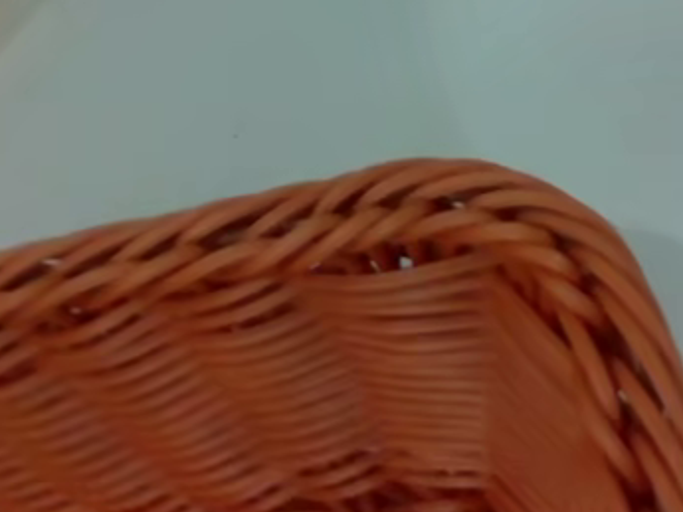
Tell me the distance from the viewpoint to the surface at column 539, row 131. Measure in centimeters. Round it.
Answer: About 32 cm
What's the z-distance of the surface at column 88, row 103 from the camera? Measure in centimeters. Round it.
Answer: About 33 cm
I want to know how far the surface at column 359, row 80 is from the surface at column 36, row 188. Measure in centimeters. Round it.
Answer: About 9 cm
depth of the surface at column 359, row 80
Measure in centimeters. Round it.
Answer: About 32 cm
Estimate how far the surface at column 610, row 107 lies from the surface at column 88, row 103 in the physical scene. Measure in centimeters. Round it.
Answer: About 14 cm
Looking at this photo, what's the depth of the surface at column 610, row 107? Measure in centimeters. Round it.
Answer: About 32 cm
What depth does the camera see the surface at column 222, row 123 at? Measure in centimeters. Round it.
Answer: About 32 cm
